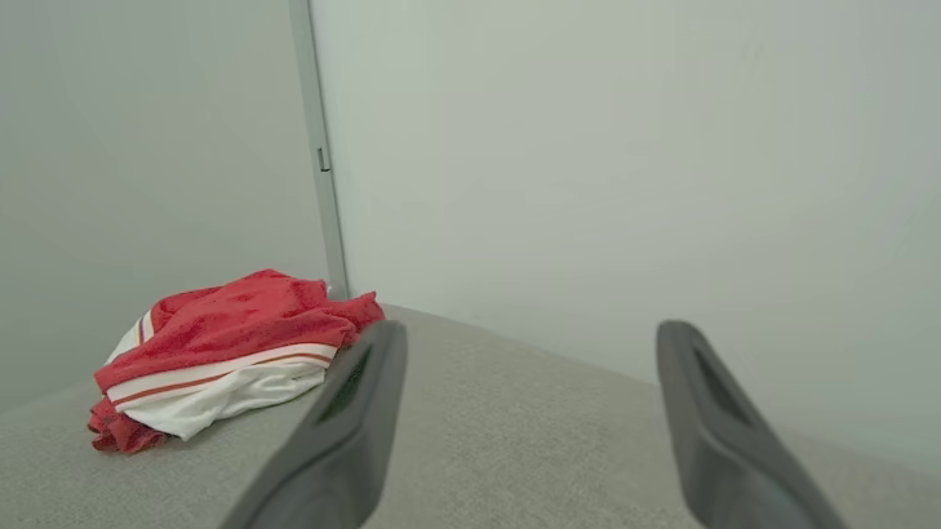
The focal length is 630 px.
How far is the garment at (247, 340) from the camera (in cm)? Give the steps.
Real span ≈ 22.3 cm
Endpoints: (103, 396), (373, 292)
Span in pixels = √((373 - 103)² + (396 - 292)²) = 289 px
Depth = focal length × real span / span in pixels = 630 × 22.3 / 289 = 48.6 cm
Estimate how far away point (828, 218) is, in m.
0.554
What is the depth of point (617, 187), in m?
0.681
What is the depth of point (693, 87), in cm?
59.9
